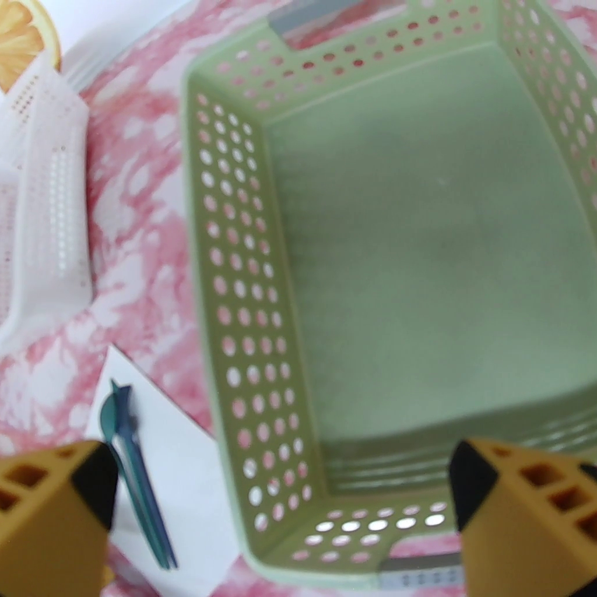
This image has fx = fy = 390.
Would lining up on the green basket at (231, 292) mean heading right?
no
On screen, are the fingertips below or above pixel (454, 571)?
above
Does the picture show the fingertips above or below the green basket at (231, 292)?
below
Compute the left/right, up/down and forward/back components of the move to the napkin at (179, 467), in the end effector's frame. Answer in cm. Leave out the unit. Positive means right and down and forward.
-8.5, 17.0, 11.7
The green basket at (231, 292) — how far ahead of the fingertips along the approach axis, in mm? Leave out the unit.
112
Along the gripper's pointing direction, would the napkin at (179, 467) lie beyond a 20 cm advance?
no
